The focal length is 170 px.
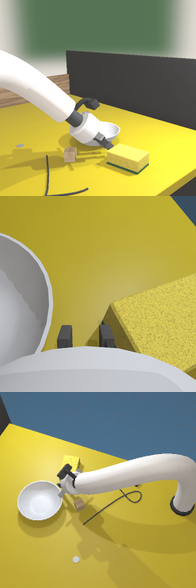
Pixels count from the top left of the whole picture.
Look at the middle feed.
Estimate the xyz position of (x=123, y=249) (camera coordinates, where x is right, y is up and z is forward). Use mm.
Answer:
(33, 60, 232)

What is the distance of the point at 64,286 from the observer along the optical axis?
0.609 ft

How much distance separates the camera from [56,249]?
0.699ft

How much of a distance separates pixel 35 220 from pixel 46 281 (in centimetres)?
14.7

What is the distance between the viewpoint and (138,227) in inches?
10.38

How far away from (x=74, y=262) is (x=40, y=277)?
73 millimetres

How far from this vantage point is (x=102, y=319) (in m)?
0.172

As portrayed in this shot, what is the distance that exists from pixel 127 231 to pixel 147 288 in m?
0.099

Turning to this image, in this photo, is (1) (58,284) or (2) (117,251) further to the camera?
(2) (117,251)

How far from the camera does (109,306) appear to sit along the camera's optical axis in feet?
0.458

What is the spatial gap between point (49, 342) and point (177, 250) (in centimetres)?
21.0

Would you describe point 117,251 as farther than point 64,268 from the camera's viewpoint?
Yes

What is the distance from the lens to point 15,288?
0.523 feet

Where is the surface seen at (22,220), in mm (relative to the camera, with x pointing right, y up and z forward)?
(-104, 101, 232)

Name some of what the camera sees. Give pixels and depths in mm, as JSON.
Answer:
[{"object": "sponge", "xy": [168, 322], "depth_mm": 136}]

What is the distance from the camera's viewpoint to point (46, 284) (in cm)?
13.2

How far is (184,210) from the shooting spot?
6.709 ft
